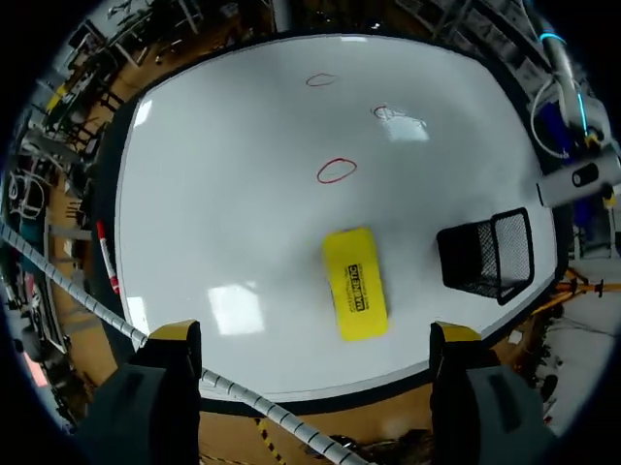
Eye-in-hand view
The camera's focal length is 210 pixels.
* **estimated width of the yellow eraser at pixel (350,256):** 47 millimetres.
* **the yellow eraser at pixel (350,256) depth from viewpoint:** 192 millimetres.
